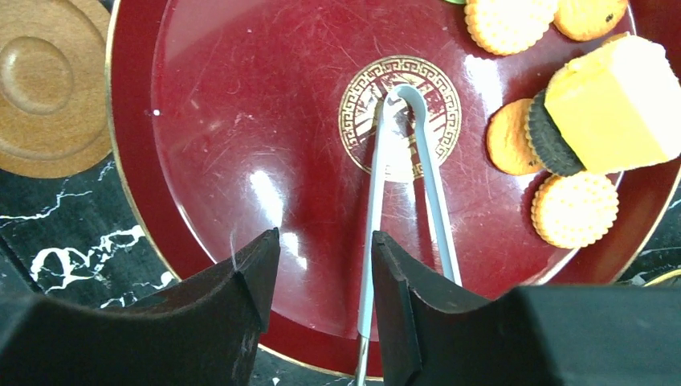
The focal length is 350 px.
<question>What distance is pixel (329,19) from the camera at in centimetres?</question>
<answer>18.7 centimeters.</answer>
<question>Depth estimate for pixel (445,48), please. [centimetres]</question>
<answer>19.1 centimeters.</answer>
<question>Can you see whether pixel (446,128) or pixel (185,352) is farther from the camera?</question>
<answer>Pixel (446,128).</answer>
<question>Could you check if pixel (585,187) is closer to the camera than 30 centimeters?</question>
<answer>Yes.</answer>
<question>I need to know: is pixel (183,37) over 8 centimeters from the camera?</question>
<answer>Yes.</answer>
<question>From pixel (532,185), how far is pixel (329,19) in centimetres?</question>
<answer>15.1 centimeters.</answer>
